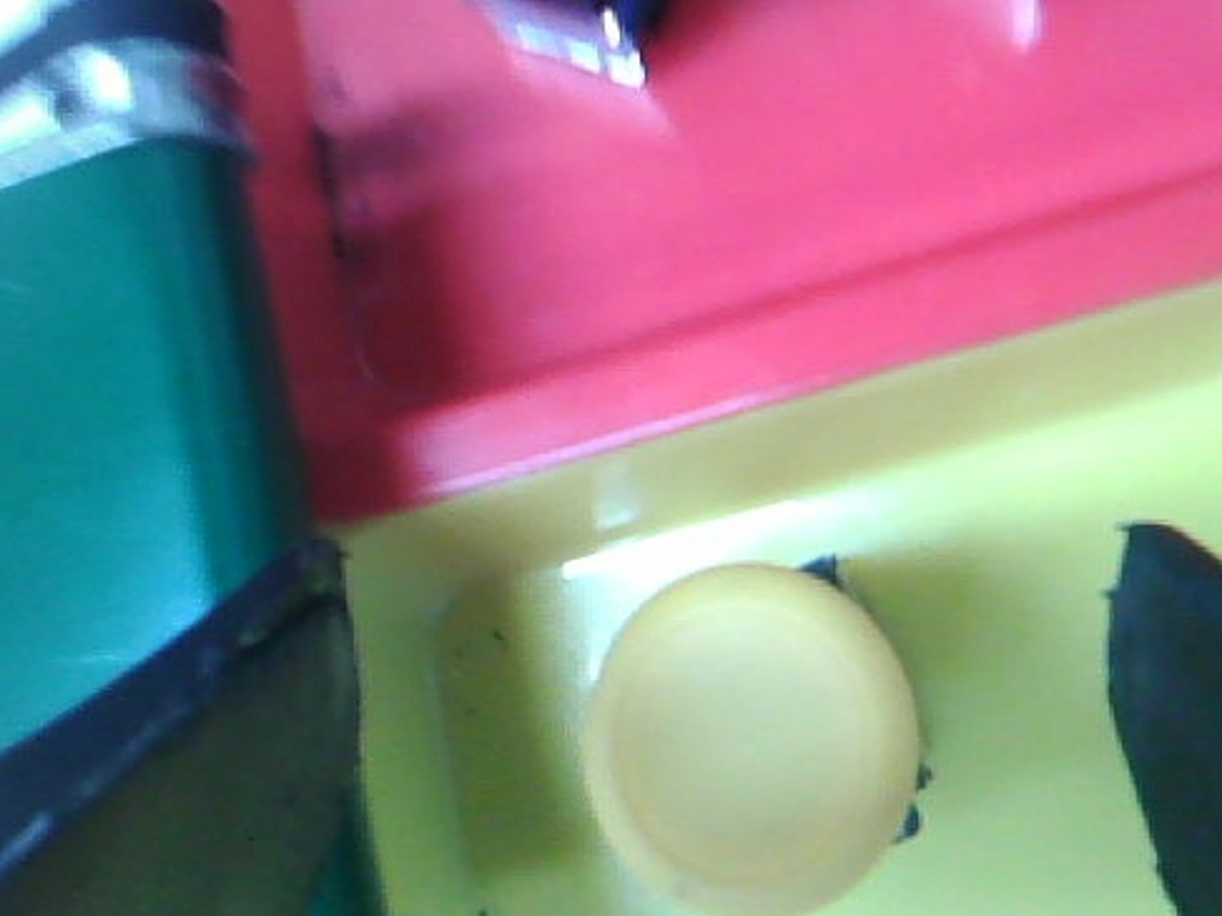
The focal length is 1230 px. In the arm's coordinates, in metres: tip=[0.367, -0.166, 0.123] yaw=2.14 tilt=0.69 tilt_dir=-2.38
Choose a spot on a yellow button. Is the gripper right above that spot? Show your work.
Yellow button: at (749, 718)
Spot straight below the gripper: (794, 639)
Offset right in the picture ≈ -0.005 m
Offset up in the picture ≈ -0.008 m
Picture right, in the arm's axes = (cos(yaw), sin(yaw)) = (cos(2.14), sin(2.14)) = (-0.539, 0.842)
Picture up, in the arm's axes = (-sin(yaw), cos(yaw)) = (-0.842, -0.539)
Move = offset right × picture right + offset up × picture up = -0.005 × (-0.539, 0.842) + (-0.008) × (-0.842, -0.539) = (0.009, 0.000) m
New position = tip + move = (0.367, -0.166) + (0.009, 0.000) = (0.376, -0.166) m
Distance to move = √(0.009² + 0.000²) = 0.009 m
Lined up (within 0.02 m)? 0.009 < 0.02, so yes
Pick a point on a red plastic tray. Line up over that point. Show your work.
Red plastic tray: at (538, 267)
Spot straight below the gripper: (794, 639)
Offset right in the picture ≈ -0.055 m
Offset up in the picture ≈ 0.071 m
Picture right, in the arm's axes = (cos(yaw), sin(yaw)) = (cos(2.14), sin(2.14)) = (-0.539, 0.842)
Picture up, in the arm's axes = (-sin(yaw), cos(yaw)) = (-0.842, -0.539)
Move = offset right × picture right + offset up × picture up = -0.055 × (-0.539, 0.842) + 0.071 × (-0.842, -0.539) = (-0.030, -0.085) m
New position = tip + move = (0.367, -0.166) + (-0.030, -0.085) = (0.337, -0.251) m
Distance to move = √((-0.030)² + (-0.085)²) = 0.090 m
Lined up already (within 0.02 m)? 0.090 ≥ 0.02, so no
